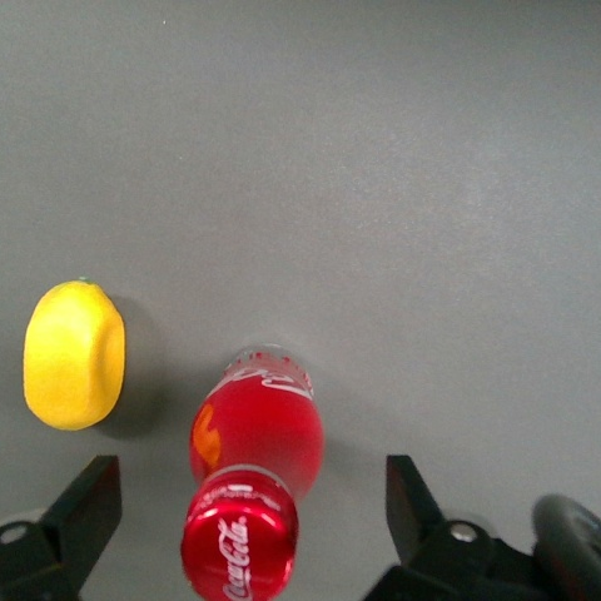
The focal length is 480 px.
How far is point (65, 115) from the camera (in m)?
0.28
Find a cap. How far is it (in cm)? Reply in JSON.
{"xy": [239, 535], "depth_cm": 10.1}
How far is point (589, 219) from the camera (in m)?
0.28
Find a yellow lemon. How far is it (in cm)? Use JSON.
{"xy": [75, 328], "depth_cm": 23.7}
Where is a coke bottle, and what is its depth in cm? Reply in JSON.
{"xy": [256, 432], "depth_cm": 14.8}
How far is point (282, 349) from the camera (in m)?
0.28
